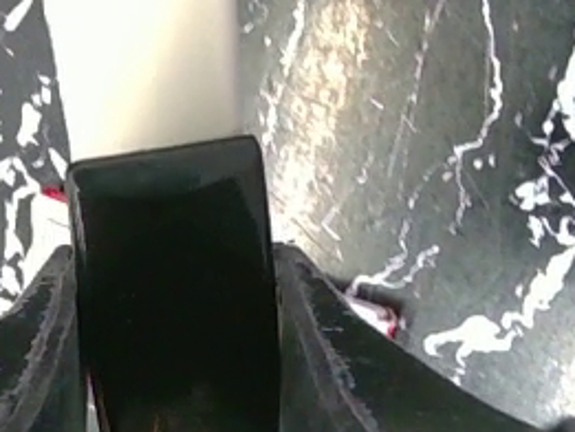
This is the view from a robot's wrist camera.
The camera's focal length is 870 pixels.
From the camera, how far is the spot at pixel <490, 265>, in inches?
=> 9.4 inches
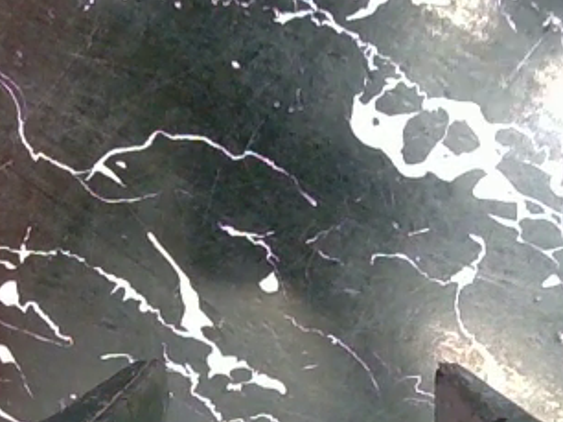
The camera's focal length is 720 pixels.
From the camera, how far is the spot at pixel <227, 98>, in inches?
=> 8.1 inches
